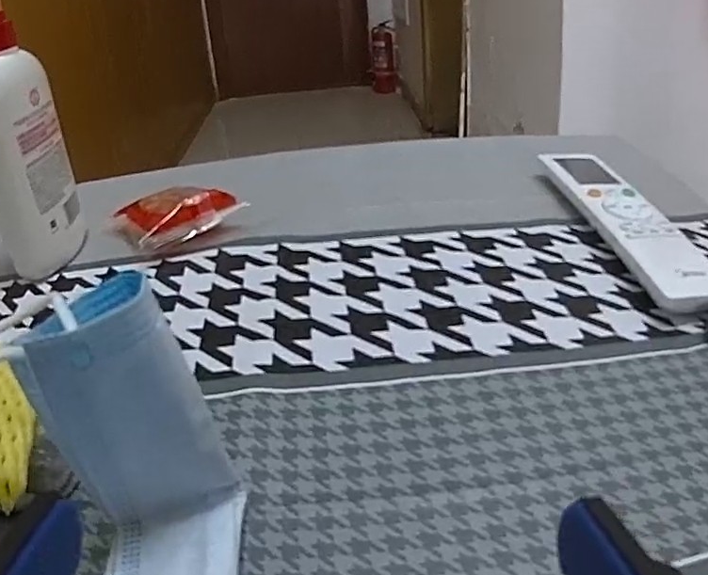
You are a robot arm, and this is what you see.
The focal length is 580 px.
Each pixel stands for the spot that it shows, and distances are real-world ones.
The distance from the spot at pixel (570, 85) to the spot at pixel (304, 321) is 1.15 m.
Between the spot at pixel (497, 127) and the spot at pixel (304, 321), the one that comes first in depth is the spot at pixel (304, 321).
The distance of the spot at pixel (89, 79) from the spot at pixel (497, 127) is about 1.30 m.
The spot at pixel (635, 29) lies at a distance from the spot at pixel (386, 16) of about 2.68 m.
